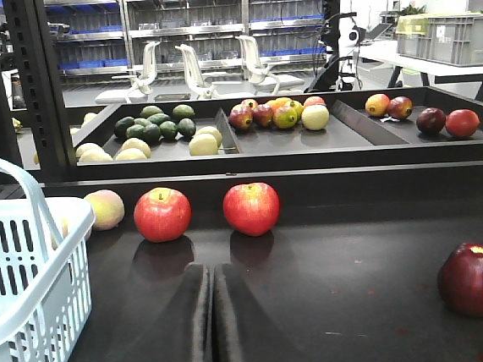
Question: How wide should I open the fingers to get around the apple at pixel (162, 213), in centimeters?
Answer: 9.7cm.

